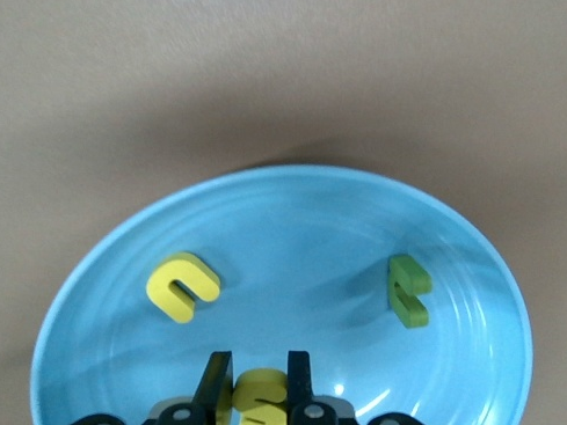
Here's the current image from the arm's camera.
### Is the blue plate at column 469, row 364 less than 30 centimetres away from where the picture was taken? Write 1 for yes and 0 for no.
1

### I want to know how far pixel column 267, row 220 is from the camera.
17.1 centimetres

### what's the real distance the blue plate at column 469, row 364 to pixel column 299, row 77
14.2 centimetres

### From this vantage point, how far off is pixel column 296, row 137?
17.1 centimetres

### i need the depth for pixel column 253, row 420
14.8 centimetres

